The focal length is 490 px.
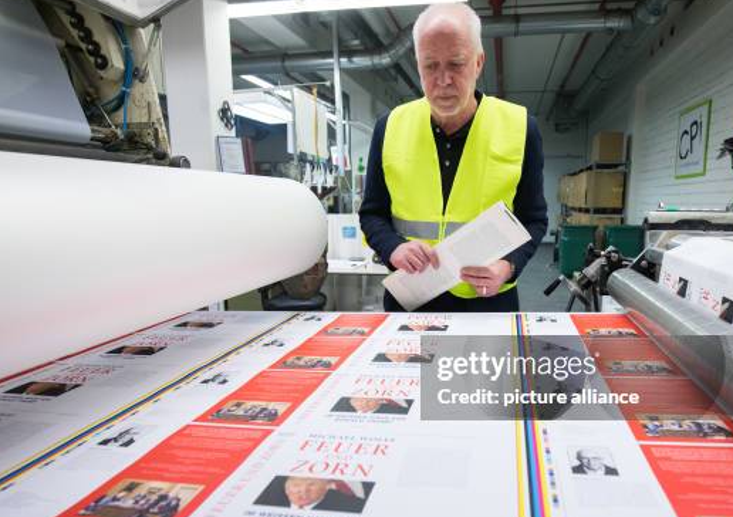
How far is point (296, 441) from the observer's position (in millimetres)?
613

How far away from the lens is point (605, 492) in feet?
1.63

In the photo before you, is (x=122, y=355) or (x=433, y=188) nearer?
(x=122, y=355)

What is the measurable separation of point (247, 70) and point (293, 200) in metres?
5.77

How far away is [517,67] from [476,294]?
799cm

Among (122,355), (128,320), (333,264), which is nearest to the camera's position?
(128,320)

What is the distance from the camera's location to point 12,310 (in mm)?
616

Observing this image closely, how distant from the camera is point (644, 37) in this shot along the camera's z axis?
633cm

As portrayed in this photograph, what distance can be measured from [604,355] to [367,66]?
586cm

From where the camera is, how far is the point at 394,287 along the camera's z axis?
4.13ft

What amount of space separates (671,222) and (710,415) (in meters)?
2.60

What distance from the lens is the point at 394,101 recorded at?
1094 centimetres

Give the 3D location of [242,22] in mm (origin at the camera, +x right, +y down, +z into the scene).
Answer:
(-1454, -2750, 5797)

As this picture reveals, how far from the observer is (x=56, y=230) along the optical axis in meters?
0.68

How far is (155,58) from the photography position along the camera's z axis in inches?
87.9

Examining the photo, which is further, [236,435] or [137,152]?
[137,152]

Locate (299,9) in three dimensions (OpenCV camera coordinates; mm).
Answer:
(-532, -1946, 3919)

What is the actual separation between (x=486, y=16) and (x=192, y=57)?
4.54m

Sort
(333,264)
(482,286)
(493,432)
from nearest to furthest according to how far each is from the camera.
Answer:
(493,432) → (482,286) → (333,264)

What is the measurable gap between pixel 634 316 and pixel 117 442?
3.49 ft

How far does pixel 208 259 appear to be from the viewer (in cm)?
102

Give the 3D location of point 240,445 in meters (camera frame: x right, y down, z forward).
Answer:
(-0.16, 0.24, 0.61)

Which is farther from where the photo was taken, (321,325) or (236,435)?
(321,325)
